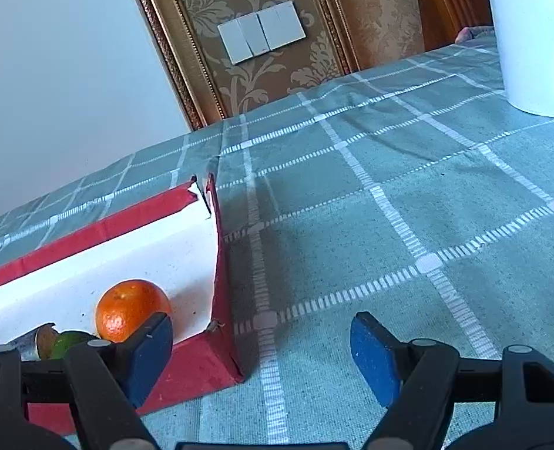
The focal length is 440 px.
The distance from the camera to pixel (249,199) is 37 cm.
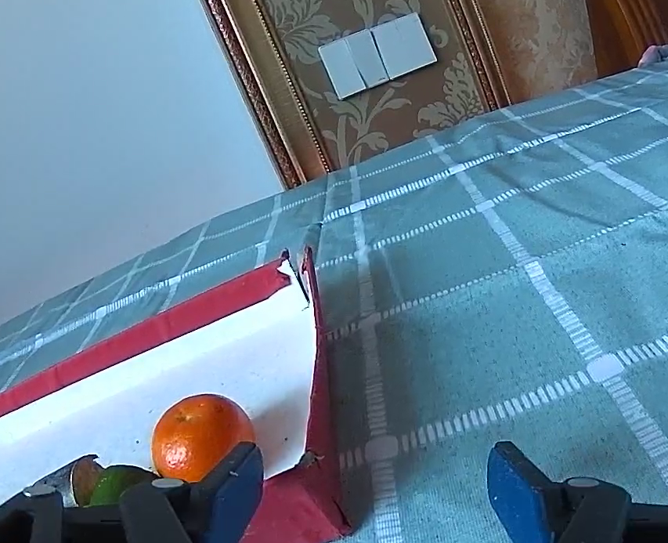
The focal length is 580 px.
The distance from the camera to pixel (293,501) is 17 cm.
